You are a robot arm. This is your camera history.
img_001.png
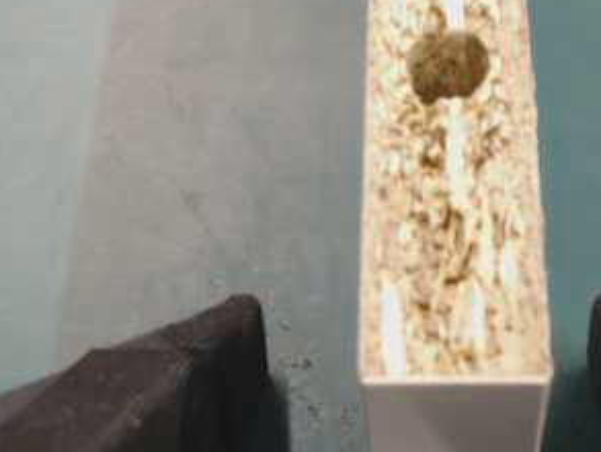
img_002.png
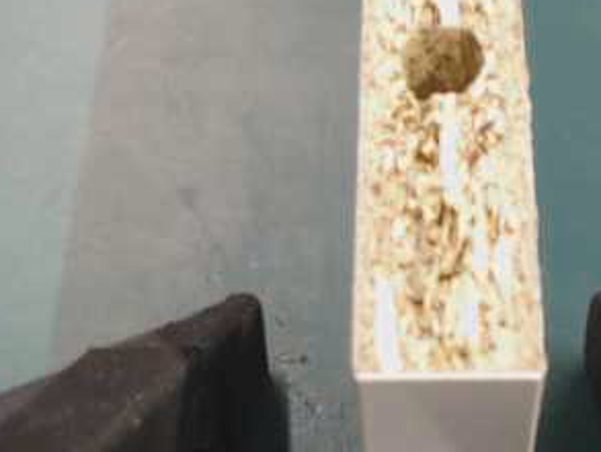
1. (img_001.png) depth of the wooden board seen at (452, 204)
12.2 centimetres, roughly.
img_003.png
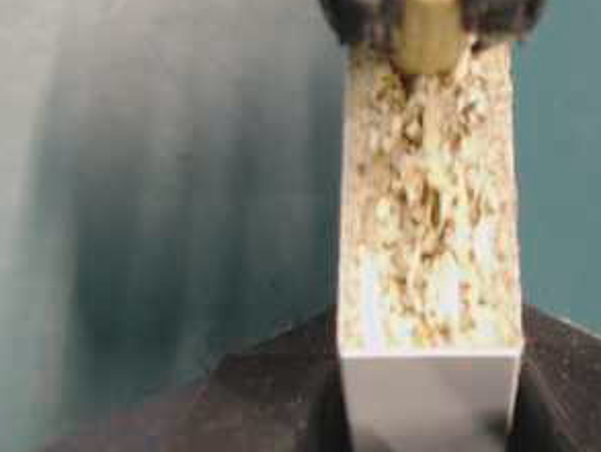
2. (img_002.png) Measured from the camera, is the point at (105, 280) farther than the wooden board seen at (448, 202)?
yes
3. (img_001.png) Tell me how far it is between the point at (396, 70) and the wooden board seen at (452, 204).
roughly 1.8 centimetres
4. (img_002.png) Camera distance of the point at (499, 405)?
11.4 centimetres or so.
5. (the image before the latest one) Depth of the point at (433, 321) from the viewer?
That's 11.4 centimetres.
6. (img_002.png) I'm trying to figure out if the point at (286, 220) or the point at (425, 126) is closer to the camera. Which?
Should be the point at (425, 126).
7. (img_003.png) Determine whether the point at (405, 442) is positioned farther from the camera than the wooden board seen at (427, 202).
yes
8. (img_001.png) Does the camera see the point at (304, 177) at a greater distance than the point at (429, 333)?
yes
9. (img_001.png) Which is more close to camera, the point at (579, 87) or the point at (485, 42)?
Closer: the point at (485, 42)
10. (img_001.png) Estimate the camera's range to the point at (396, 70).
About 13.2 centimetres from the camera.
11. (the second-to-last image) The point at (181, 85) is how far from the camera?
Its depth is about 21.5 centimetres.
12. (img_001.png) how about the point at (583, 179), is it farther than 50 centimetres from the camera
no
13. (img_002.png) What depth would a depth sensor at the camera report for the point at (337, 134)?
Looks like 20.7 centimetres.
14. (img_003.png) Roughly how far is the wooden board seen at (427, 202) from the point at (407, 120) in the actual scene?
It's about 1.0 centimetres.
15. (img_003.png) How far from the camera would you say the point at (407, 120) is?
I'd estimate 13.1 centimetres.
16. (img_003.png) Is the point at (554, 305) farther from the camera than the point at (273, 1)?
no
